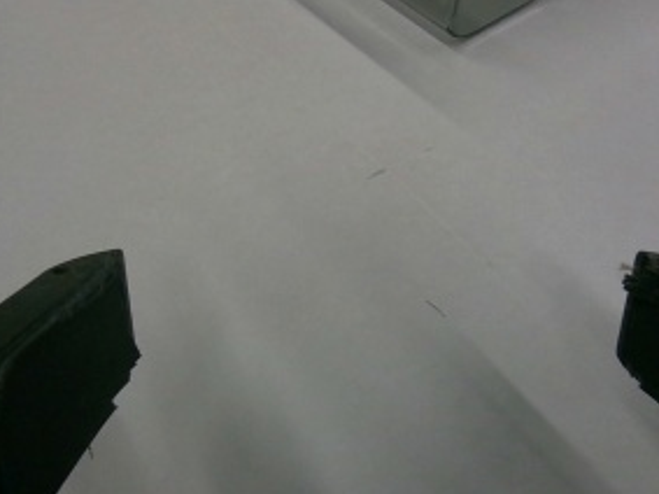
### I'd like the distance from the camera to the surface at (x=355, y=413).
Roughly 117 millimeters

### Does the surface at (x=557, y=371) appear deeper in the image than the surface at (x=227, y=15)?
No

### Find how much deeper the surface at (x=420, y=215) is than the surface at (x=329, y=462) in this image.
Roughly 33 millimeters

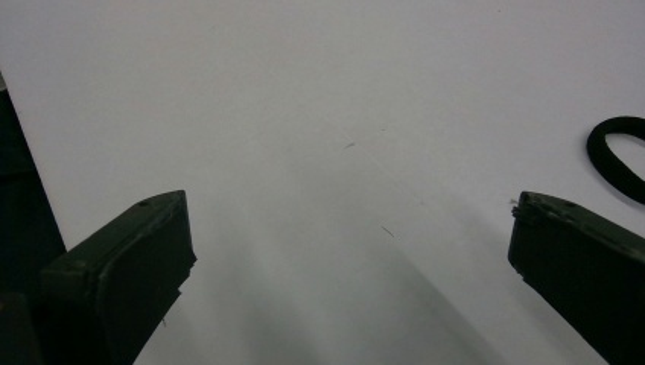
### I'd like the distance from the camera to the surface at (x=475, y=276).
Roughly 122 millimeters

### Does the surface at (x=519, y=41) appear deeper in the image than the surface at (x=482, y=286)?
Yes

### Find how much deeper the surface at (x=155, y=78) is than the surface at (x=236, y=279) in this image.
Roughly 61 millimeters

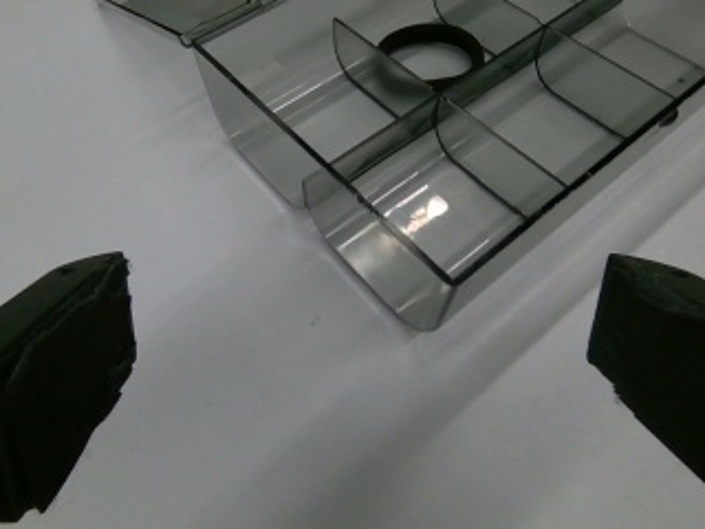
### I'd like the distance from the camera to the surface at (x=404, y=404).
Roughly 146 millimeters

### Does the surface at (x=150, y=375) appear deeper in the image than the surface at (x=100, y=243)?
No

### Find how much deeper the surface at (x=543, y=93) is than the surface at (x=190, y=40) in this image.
Roughly 48 millimeters

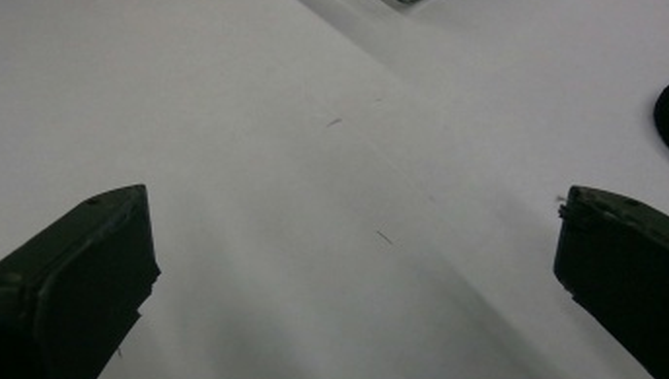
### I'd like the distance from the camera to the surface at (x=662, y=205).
Roughly 132 millimeters

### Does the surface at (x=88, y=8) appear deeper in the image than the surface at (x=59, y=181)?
Yes

